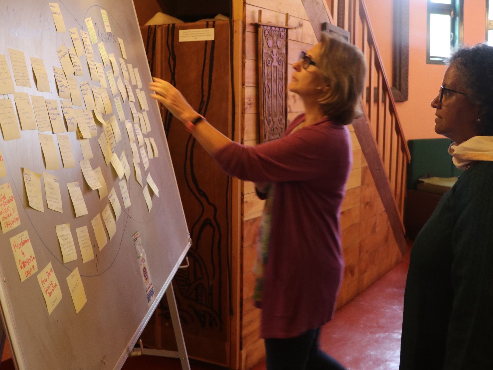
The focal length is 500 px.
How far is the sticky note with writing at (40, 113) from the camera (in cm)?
111.2
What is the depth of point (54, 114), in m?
1.171
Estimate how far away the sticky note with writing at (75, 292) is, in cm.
109.3
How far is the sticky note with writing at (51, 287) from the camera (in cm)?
99.9
